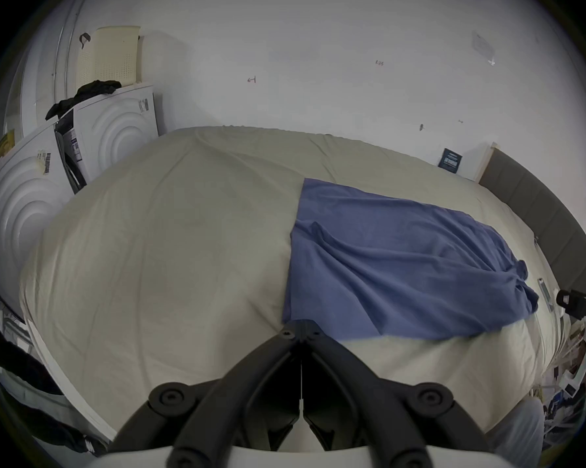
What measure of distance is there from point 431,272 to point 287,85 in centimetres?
102.1

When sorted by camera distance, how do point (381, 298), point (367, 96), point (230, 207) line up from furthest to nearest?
1. point (367, 96)
2. point (230, 207)
3. point (381, 298)

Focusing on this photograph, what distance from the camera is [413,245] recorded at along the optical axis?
28.7 centimetres

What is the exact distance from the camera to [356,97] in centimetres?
76.9

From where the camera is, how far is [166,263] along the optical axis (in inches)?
8.70

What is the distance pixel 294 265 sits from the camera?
239 mm

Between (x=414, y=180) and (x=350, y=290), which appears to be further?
(x=414, y=180)

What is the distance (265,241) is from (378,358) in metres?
0.211

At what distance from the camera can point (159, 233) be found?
0.259 meters

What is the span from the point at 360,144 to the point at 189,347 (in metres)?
0.940

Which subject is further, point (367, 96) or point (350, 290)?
point (367, 96)

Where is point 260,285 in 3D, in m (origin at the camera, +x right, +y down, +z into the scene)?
(-0.039, 0.061, 0.215)

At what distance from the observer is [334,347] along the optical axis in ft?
0.243

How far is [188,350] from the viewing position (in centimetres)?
14.9

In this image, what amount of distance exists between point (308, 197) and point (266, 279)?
0.645 feet

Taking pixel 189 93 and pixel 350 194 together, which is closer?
pixel 350 194

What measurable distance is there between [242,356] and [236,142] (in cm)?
65.1

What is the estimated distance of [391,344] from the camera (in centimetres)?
16.8

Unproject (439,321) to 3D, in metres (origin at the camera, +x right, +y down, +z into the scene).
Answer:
(0.198, 0.118, 0.181)

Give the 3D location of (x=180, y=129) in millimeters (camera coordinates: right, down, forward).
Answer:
(-628, -589, 816)

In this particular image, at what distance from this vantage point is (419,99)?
2.256ft

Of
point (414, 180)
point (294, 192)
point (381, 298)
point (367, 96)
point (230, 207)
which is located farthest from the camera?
point (367, 96)

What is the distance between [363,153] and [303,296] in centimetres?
66.5
